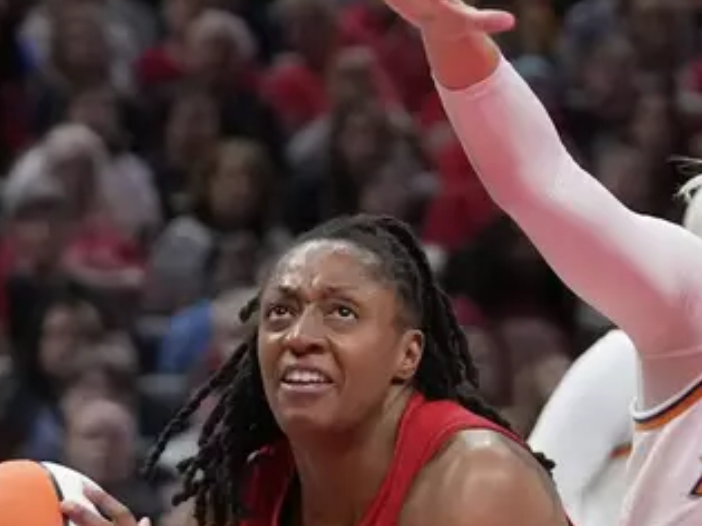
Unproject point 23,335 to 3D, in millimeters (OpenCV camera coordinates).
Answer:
(-1041, 230, 16778)

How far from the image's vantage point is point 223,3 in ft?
69.2

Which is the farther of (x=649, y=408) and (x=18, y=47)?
(x=18, y=47)

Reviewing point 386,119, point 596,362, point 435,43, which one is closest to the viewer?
point 435,43

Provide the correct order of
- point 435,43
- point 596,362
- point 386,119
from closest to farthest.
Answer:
1. point 435,43
2. point 596,362
3. point 386,119

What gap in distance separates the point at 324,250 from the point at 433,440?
0.30 meters

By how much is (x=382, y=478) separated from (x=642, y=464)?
64cm

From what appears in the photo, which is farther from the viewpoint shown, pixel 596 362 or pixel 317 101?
pixel 317 101

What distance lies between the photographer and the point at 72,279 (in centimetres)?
1729

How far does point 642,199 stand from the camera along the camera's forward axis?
1880 centimetres

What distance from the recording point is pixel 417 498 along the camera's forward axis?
694cm

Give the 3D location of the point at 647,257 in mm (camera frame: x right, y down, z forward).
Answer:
(395, -7, 7031)

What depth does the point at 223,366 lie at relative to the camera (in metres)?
7.72

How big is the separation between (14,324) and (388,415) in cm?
1005

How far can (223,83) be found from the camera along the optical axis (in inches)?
775

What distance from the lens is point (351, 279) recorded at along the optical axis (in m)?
7.04

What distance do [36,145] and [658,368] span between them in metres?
11.4

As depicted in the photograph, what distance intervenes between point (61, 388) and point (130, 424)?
60.0 inches

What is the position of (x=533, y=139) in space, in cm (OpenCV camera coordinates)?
(24, -16, 687)

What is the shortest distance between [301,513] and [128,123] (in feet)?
41.0

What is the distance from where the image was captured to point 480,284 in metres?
17.7

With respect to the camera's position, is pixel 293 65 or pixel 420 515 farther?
pixel 293 65

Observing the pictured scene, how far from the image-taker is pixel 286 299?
7029 millimetres
